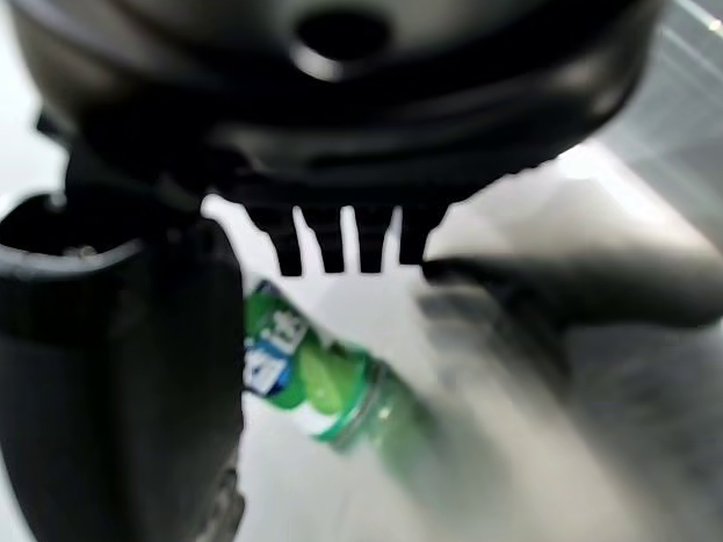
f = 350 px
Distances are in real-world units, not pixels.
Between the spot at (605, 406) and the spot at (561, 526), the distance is 2.0in.
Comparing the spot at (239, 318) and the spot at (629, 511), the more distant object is the spot at (629, 511).
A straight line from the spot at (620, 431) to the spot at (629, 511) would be 1.2in long.
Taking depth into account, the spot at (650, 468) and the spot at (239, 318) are 6.7in apart.
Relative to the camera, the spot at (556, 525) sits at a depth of 5.4in.
